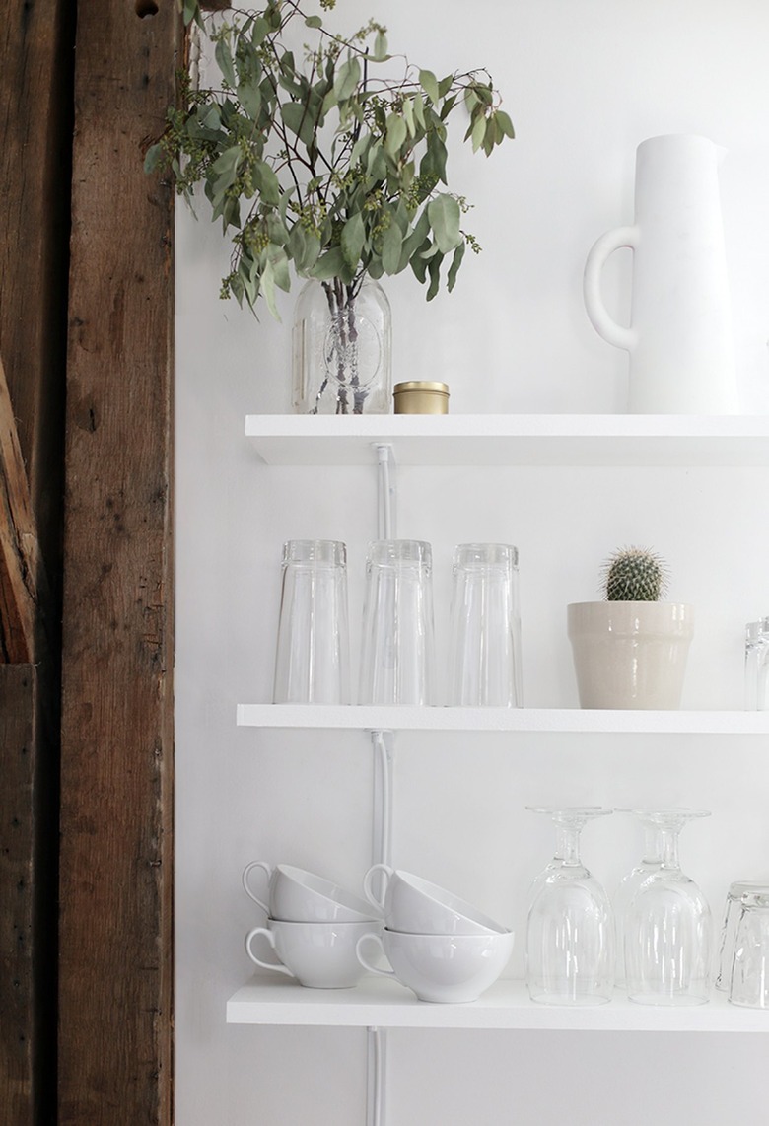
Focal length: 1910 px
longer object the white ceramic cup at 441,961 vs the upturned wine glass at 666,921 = The upturned wine glass.
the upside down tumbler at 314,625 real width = 0.06m.
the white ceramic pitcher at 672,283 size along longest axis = 0.25m.
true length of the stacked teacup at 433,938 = 0.13m.
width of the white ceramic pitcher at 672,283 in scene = 0.13m.
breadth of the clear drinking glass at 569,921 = 0.07m.
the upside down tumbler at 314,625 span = 0.14m.
